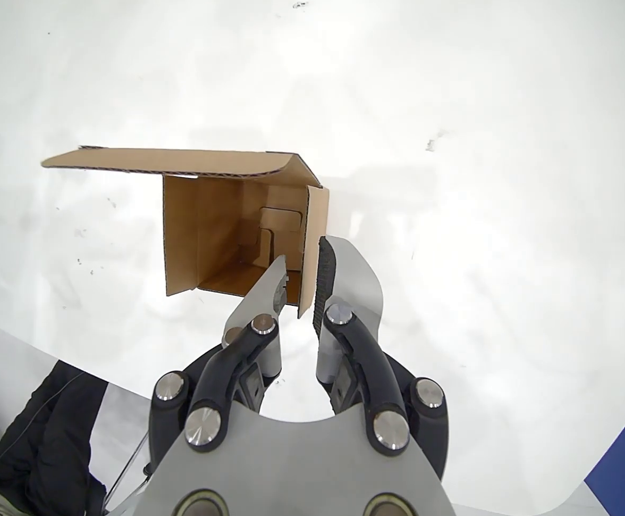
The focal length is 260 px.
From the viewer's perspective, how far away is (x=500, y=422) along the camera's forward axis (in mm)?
259

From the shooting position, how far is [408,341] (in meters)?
0.25

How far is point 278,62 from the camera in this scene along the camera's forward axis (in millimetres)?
209

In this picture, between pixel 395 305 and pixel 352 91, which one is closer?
pixel 352 91

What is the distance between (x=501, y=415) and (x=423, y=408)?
0.28 m

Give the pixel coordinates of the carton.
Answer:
[221,229]

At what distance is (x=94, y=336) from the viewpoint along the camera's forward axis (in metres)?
0.30

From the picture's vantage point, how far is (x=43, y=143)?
0.25 meters

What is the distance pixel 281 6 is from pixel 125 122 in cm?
18.4

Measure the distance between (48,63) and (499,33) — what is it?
43.6cm

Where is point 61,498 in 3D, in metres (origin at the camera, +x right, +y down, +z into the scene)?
(-0.710, 0.690, 0.636)

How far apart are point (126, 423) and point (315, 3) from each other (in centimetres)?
161.3

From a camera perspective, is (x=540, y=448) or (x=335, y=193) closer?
(x=335, y=193)

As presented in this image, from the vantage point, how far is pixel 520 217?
0.21 m

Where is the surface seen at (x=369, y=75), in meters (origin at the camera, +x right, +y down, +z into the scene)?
(0.046, -0.153, 0.202)

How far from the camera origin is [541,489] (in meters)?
0.27

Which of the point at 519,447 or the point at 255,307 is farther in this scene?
the point at 519,447

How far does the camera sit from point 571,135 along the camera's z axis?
188 millimetres
